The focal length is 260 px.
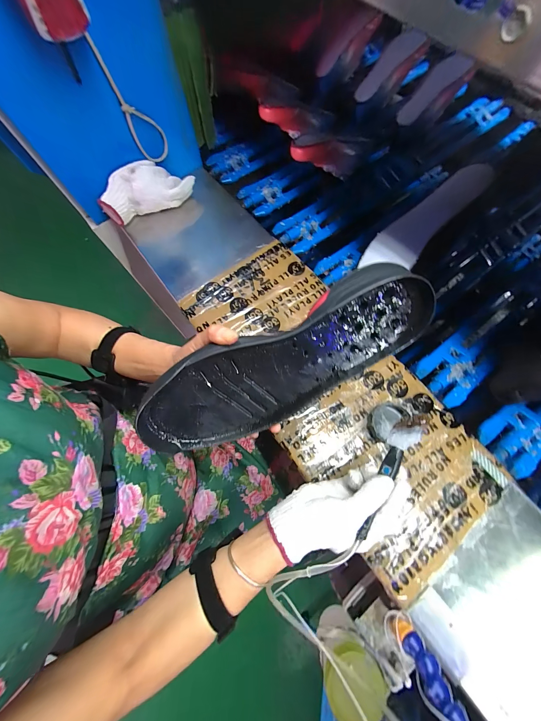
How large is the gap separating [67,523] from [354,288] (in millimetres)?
307

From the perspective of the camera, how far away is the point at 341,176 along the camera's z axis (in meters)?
0.588

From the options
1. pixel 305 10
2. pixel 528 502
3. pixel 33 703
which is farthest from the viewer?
pixel 305 10

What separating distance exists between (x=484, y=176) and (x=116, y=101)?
0.633 metres

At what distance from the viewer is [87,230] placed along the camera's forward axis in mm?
2052

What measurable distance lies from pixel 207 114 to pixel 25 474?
29.62 inches

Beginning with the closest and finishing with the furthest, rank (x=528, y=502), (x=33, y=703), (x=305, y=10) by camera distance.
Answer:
1. (x=33, y=703)
2. (x=528, y=502)
3. (x=305, y=10)

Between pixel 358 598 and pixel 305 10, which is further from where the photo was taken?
pixel 305 10

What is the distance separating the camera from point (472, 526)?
0.359m

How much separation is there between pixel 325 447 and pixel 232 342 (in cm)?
24.5

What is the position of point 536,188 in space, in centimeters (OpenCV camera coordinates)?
(62.3, -40.2, 60.3)

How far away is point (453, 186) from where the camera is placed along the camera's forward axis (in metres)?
0.456

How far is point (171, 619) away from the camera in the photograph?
0.889 ft

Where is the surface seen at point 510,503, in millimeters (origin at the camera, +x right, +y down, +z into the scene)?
(340, 203, 366)

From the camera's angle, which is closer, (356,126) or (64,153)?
(64,153)

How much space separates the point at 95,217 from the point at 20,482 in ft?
1.876

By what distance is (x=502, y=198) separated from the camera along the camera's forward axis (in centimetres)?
52.2

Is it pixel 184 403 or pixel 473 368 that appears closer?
pixel 184 403

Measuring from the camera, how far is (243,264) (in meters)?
0.508

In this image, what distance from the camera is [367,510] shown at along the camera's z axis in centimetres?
29.3

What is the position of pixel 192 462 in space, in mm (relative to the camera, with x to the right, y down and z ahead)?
(-126, 165, 415)

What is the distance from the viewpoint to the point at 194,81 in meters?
0.509

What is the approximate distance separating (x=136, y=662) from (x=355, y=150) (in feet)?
2.938
